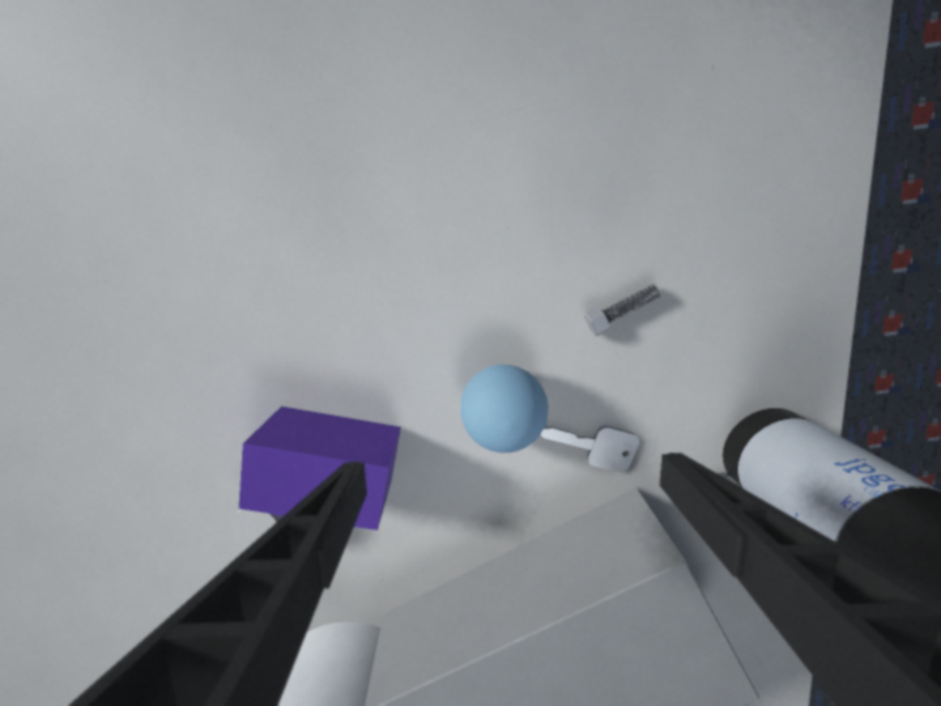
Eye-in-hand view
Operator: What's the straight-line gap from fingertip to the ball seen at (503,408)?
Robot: About 60 millimetres.
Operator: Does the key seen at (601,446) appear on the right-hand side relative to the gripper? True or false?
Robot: True.
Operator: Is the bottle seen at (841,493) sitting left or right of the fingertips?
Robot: Right.
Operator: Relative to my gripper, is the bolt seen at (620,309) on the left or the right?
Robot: Right.
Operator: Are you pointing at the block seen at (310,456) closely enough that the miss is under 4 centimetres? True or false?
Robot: False.
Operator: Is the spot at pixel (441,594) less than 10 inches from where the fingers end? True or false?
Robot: True.
